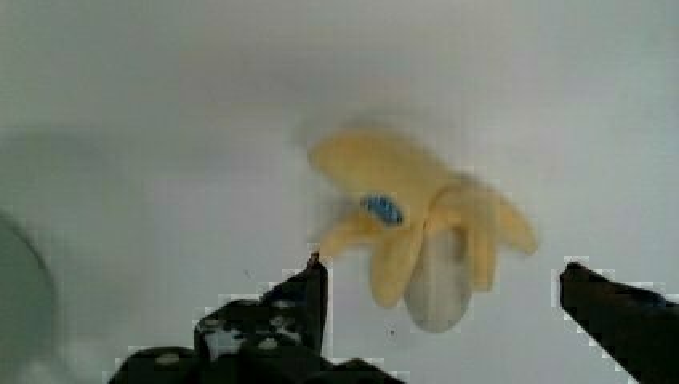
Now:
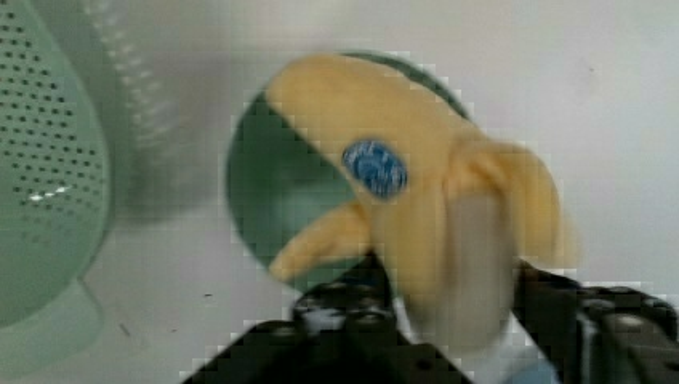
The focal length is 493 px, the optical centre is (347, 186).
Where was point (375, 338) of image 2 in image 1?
on the gripper
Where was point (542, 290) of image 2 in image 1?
on the gripper
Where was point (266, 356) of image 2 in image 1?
on the gripper
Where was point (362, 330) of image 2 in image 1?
on the gripper
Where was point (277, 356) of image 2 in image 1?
on the gripper
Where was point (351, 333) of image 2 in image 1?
on the gripper
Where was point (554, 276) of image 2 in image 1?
on the gripper
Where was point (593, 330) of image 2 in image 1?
on the gripper
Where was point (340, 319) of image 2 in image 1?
on the gripper
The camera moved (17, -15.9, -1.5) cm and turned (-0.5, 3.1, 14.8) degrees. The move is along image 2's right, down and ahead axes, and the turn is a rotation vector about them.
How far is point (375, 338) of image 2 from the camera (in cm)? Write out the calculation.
Match in image 1: it moves with the camera, so can't triangulate
Depth ≈ 10.4 cm
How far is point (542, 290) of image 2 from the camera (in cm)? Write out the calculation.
Match in image 1: it moves with the camera, so can't triangulate
Depth ≈ 14.1 cm
